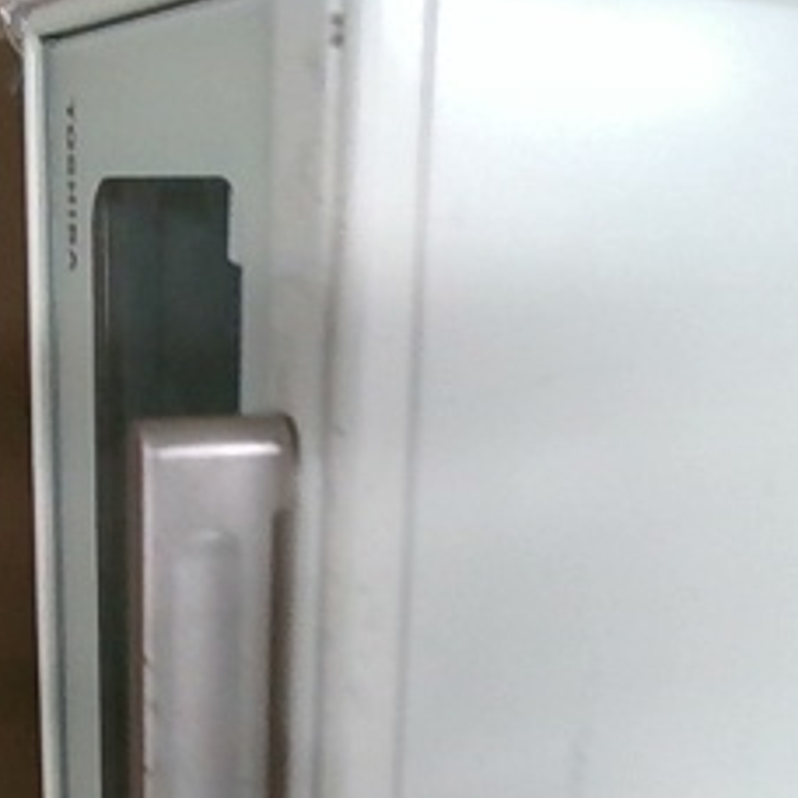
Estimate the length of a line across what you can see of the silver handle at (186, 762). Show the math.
Actual size: about 2.6 cm
Endpoints: (131, 762), (274, 762)
Apparent size = 274 - 131 = 143 px
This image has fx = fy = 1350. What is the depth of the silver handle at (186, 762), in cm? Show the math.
Distance from the camera = focal length * actual size / apparent size = 1350 * 2.6 / 143 = 24.5 cm
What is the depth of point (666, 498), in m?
0.259
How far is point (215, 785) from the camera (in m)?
0.243
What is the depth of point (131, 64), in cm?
29.5
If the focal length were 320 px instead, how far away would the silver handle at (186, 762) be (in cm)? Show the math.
Distance from the camera = focal length * actual size / apparent size = 320 * 2.6 / 143 = 5.8 cm
